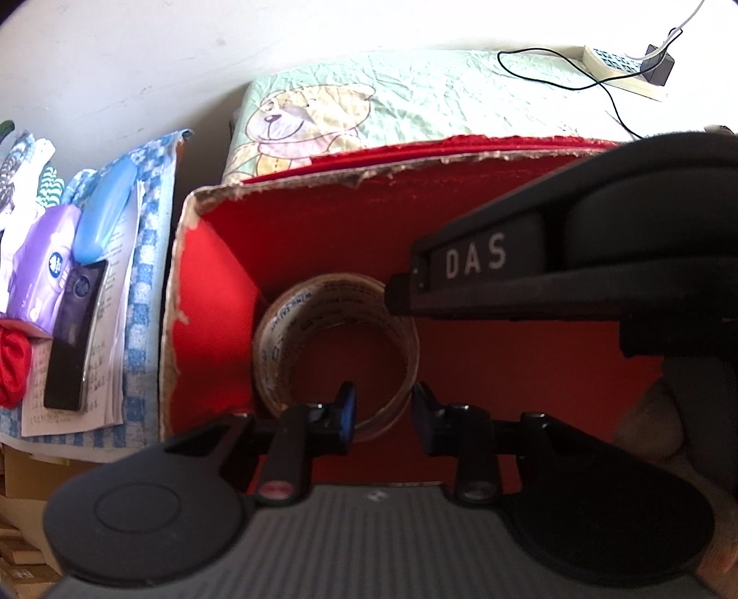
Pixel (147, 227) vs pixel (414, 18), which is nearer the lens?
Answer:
pixel (147, 227)
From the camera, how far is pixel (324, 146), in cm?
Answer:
30.7 cm
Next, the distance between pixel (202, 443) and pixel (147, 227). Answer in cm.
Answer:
32.1 cm
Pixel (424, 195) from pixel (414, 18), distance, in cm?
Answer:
42.4 cm
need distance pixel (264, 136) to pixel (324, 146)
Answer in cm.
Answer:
7.8 cm
